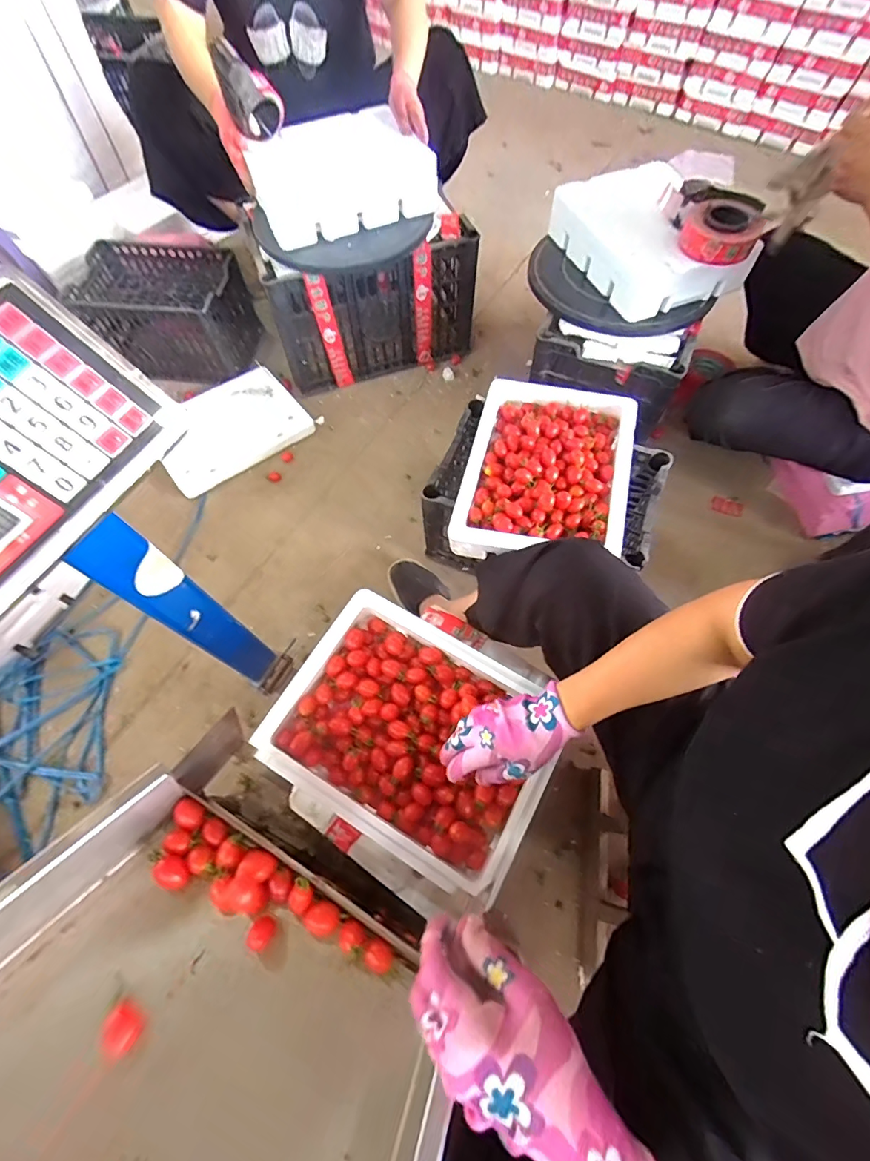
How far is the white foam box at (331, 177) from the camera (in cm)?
94.6
